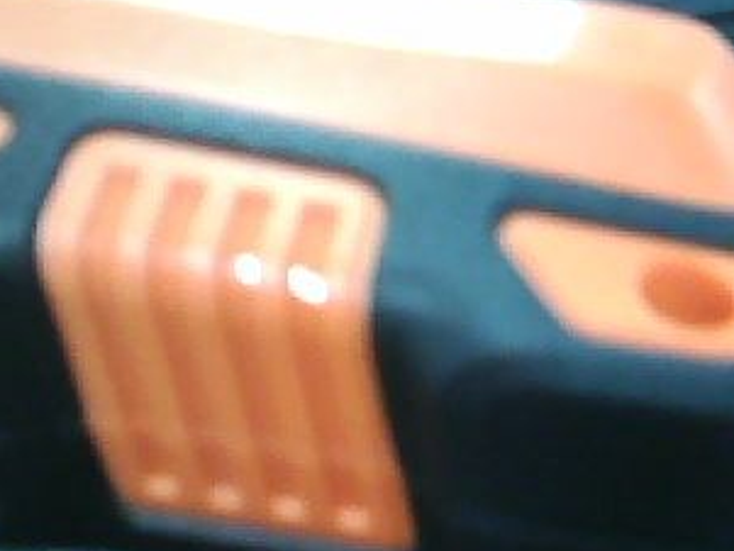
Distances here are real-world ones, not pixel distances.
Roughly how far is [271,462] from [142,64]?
3.1cm

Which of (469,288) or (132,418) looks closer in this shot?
(469,288)

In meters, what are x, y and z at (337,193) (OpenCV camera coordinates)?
(-0.002, -0.005, 0.081)

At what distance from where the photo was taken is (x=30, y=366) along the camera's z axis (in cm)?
8.2

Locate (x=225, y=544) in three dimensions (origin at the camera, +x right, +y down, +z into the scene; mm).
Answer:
(-10, 19, 85)

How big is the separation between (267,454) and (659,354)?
0.027 metres

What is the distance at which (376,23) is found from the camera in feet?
0.277

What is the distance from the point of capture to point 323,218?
80 mm

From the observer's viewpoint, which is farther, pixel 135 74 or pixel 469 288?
pixel 135 74

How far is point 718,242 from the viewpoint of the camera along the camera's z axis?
0.077 meters

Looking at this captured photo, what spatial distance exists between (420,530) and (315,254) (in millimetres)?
20

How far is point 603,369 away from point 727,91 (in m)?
0.026

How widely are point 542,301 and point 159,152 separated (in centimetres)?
3.3

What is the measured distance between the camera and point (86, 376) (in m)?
0.082

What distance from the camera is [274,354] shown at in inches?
3.10

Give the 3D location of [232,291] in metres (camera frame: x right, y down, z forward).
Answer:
(-0.009, 0.001, 0.078)

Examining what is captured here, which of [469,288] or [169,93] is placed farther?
[169,93]

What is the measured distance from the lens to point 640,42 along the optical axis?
87 millimetres

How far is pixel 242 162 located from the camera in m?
0.083

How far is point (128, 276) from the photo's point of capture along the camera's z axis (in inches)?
3.12
